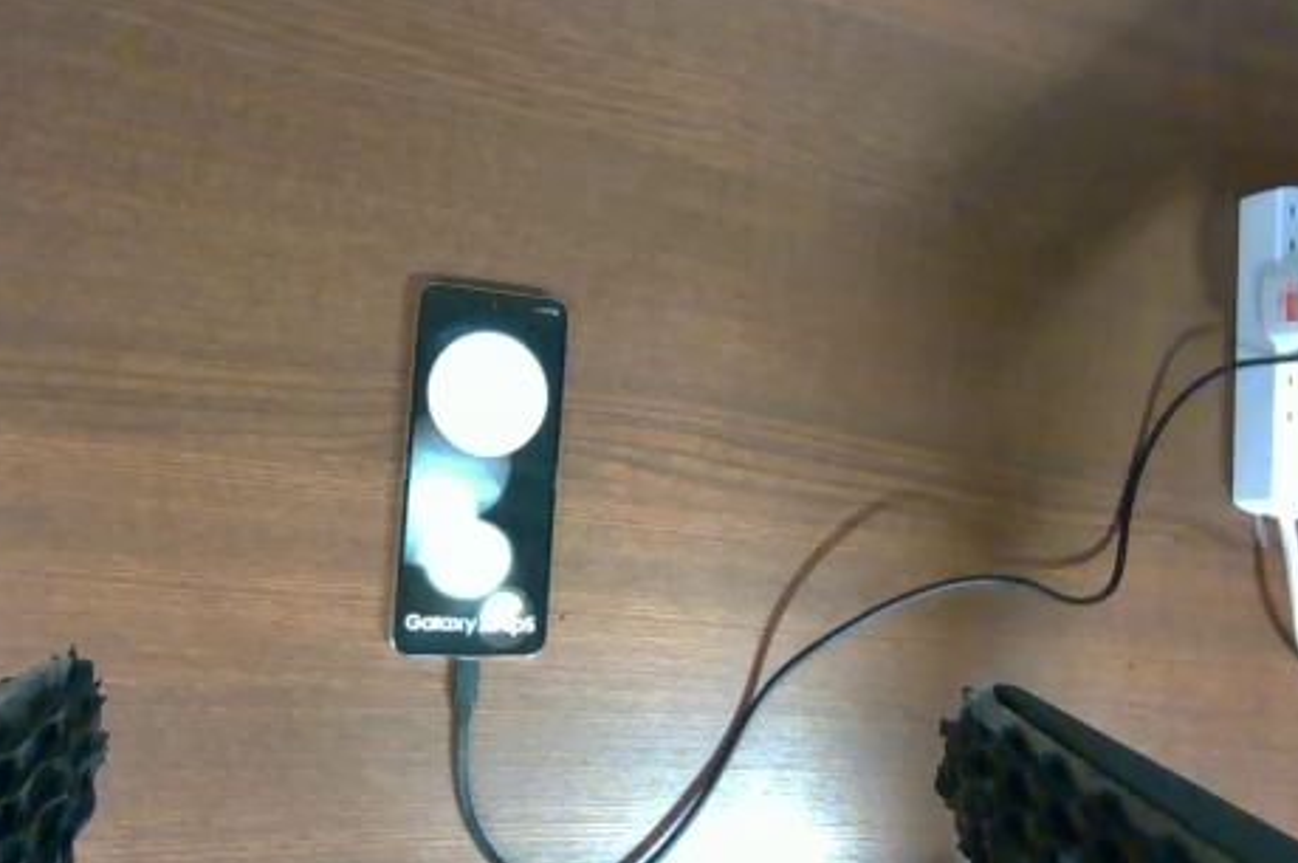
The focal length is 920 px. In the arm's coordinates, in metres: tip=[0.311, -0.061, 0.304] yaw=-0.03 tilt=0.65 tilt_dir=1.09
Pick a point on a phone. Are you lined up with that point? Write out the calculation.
Phone: at (489, 356)
Going straight down, the gripper lands at: (310, 560)
Offset right in the image ≈ 0.076 m
Offset up in the image ≈ 0.092 m
Image right, in the arm's axes = (cos(yaw), sin(yaw)) = (cos(-0.03), sin(-0.03)) = (1.000, -0.030)
Image up, in the arm's axes = (-sin(yaw), cos(yaw)) = (0.030, 1.000)
Move = offset right · image right + offset up · image up = 0.076 · (1.000, -0.030) + 0.092 · (0.030, 1.000) = (0.079, 0.090) m
Goal = tip + move = (0.311, -0.061) + (0.079, 0.090) = (0.390, 0.029) m
Length of the move = √(0.079² + 0.090²) = 0.120 m
Lined up (within 0.02 m)? 0.120 ≥ 0.02, so no
